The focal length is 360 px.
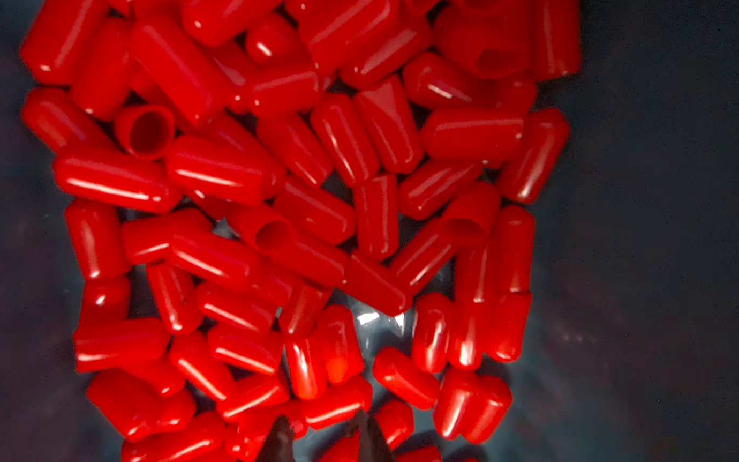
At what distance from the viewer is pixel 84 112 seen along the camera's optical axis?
8.2cm

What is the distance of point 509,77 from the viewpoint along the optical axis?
0.329 feet

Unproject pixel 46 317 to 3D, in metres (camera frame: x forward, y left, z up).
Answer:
(0.087, 0.088, -0.022)

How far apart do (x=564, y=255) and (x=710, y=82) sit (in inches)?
1.91

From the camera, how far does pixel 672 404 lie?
0.086 metres

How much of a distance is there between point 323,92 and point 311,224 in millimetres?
33

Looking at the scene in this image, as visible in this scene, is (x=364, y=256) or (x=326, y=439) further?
(x=326, y=439)

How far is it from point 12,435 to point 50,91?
7.9 cm

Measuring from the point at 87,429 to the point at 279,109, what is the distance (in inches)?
4.35

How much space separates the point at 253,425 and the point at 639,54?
13.9 cm

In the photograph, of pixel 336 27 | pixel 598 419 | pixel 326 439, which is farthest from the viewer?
pixel 326 439

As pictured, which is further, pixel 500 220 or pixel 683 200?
pixel 500 220

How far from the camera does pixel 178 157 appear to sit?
0.079m

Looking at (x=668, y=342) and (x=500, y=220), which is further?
(x=500, y=220)

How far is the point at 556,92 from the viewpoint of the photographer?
11.0 cm

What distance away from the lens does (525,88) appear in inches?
4.02

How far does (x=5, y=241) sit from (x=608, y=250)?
14.8 cm

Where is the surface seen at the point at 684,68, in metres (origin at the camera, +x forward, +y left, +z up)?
(0.082, -0.062, 0.030)

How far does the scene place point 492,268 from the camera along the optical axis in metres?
0.115

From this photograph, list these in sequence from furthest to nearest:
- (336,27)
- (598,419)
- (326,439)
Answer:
(326,439), (598,419), (336,27)

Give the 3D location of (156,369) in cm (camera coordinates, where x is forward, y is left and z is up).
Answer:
(10.5, 6.7, -4.1)

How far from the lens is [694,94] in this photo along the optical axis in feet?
0.264

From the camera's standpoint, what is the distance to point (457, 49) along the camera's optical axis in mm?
92
